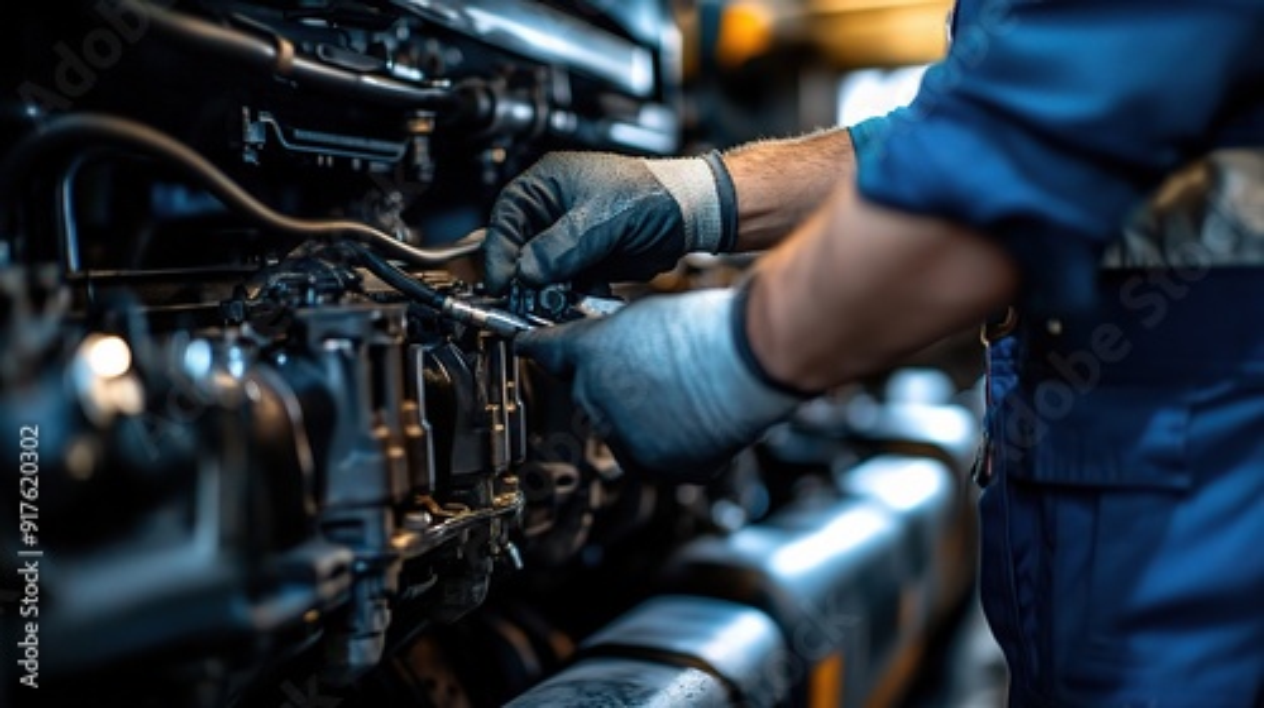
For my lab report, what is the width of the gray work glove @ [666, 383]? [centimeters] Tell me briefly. Just about 11.8cm.
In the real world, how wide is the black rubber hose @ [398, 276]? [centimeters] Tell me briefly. The black rubber hose @ [398, 276]: about 1.2cm.
